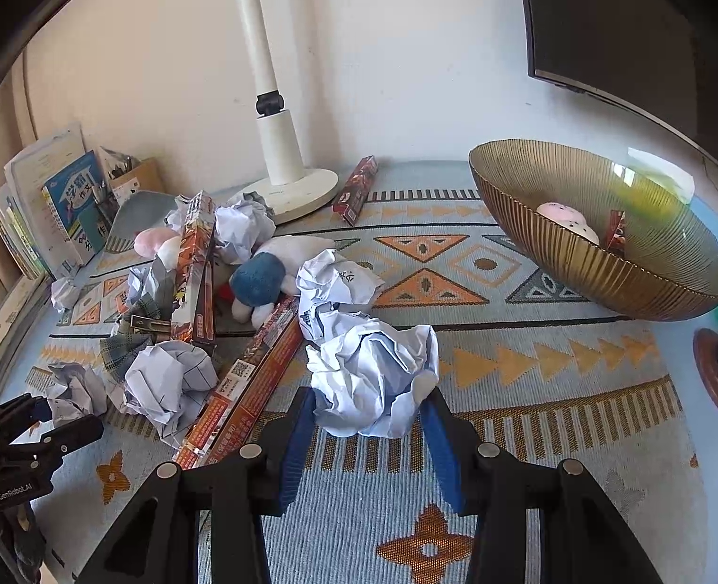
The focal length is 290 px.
<question>Need the farther of the spot at pixel (600, 334) and the spot at pixel (295, 233) from the camera.</question>
<answer>the spot at pixel (295, 233)</answer>
<question>Verify: the spot at pixel (322, 242) has smaller depth from the camera than the spot at pixel (615, 296). Write 1 for yes and 0 for no.</question>
<answer>0</answer>
<question>Find the depth of the spot at pixel (143, 433). Round it.</question>
<answer>approximately 14cm</answer>
<question>How far off is the spot at pixel (389, 473) from whoever took this picture? Round it.</question>
<answer>approximately 11cm</answer>
<question>How far away does the spot at pixel (550, 225) sit from the point where this was shot? Round it.</question>
<answer>approximately 13cm</answer>
<question>I need the actual distance from the spot at pixel (389, 473) to the spot at pixel (600, 334), not the on-screen one. Round it.</question>
<answer>approximately 17cm</answer>
<question>Estimate, in the real 3D scene, the distance from the spot at pixel (143, 433) to the spot at pixel (615, 296). Round it.</question>
<answer>approximately 30cm</answer>
